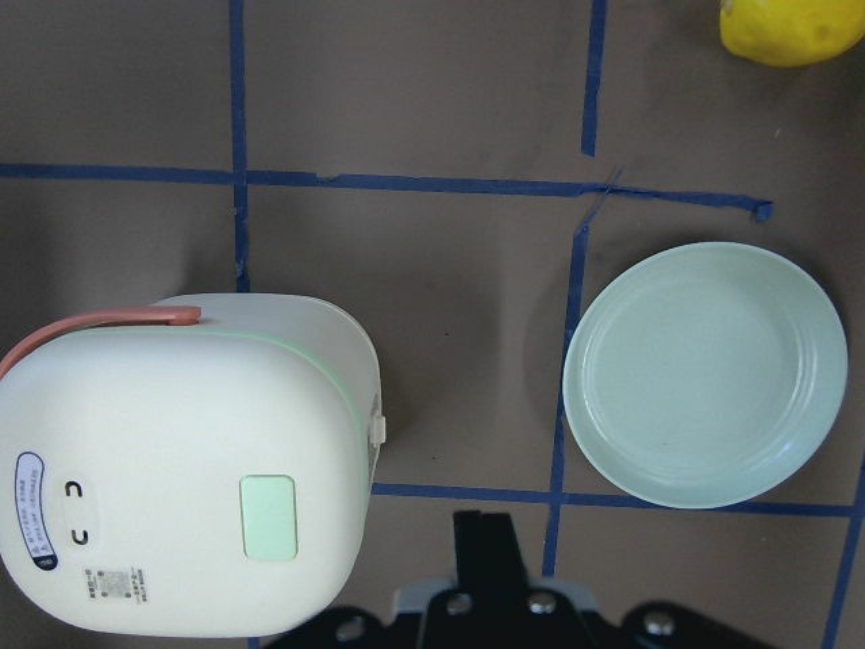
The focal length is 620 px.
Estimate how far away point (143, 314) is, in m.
0.32
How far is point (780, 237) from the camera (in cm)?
44.2
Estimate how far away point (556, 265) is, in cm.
45.2
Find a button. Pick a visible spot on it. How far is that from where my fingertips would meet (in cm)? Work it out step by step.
Where the fingertips would meet: pixel (483, 555), depth: about 16.0 cm
Button: pixel (268, 517), depth: about 29.9 cm
Forward = object depth - fingertip depth = 29.9 - 16.0 = 13.9 cm
Right of the fingertips: about -9.3 cm
Down from the fingertips: about 3.4 cm
Distance = sqrt(forward^2 + right^2 + down^2) = sqrt(13.9^2 + (-9.3)^2 + 3.4^2) = 17.1 cm
